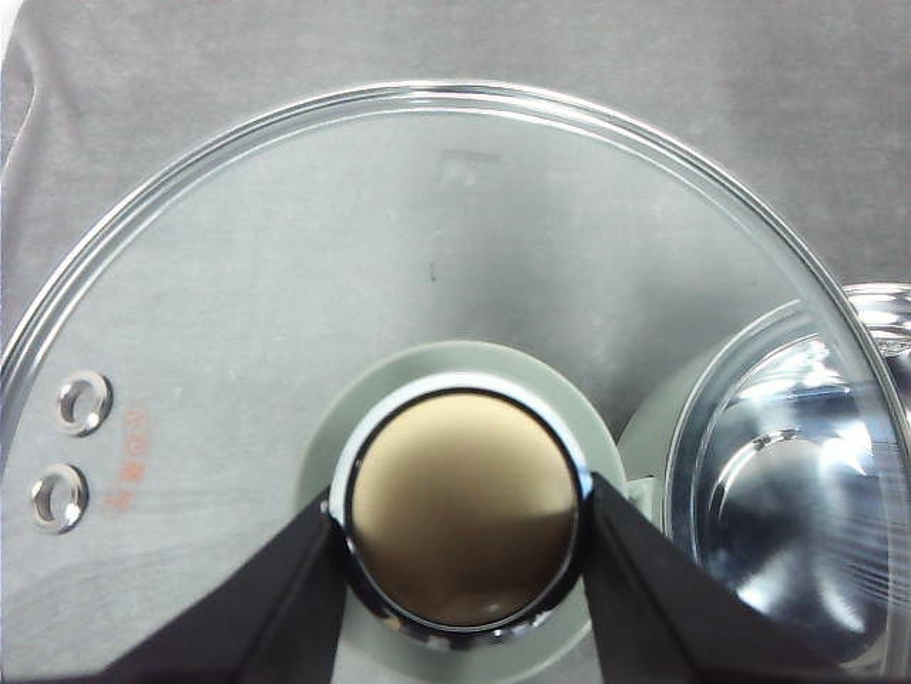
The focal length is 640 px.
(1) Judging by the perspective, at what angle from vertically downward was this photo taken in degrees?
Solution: Approximately 21 degrees
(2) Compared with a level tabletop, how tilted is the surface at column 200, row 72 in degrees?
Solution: Approximately 0 degrees
